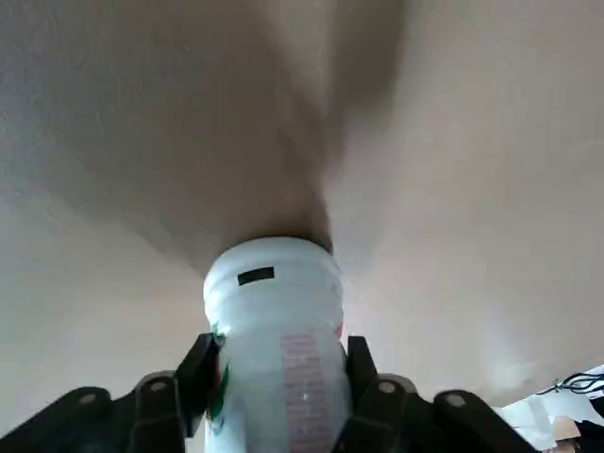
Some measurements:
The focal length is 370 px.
How should the jaws travel relative to themselves to get to the drink bottle near x=276, y=312, in cm? Positive means right and up and forward.
Answer: 0, 2, -2
